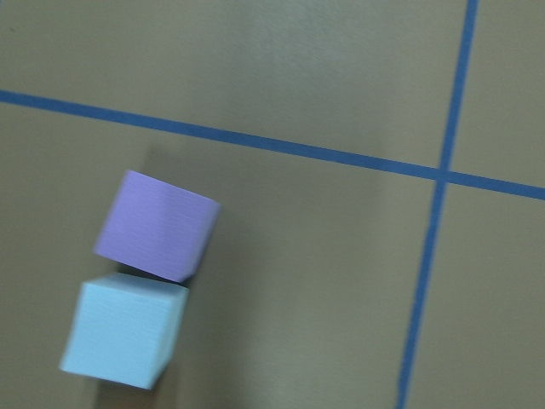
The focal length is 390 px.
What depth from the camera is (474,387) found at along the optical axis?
1.077 feet

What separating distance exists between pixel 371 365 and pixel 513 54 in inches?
11.62

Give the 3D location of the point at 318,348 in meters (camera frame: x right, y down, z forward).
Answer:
(0.037, 0.120, 0.325)

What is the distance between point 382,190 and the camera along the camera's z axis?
0.332 meters

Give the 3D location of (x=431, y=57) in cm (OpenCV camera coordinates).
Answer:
(13.7, -12.6, 33.8)

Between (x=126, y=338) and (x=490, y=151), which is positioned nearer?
(x=126, y=338)

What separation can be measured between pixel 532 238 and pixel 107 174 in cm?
36.3

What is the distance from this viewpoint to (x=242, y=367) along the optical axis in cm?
32.2

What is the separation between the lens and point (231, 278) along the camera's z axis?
0.324 m

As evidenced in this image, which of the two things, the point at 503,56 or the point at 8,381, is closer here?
the point at 8,381

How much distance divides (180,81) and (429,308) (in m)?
0.283

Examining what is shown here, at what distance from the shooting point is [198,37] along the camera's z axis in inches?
13.05

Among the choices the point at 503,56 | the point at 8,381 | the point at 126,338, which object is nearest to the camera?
the point at 126,338

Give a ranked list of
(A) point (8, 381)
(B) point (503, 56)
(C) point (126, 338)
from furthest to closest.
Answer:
(B) point (503, 56) > (A) point (8, 381) > (C) point (126, 338)

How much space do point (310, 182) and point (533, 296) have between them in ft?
0.701

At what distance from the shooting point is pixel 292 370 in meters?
0.323

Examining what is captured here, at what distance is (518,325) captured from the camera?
0.332m

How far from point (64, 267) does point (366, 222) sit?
0.252 meters

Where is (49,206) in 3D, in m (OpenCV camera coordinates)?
(-0.182, 0.003, 0.321)

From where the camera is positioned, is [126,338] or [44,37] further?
[44,37]

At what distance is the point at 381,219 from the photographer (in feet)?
1.086

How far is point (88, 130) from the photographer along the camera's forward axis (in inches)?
12.79

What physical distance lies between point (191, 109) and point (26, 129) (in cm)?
13.6
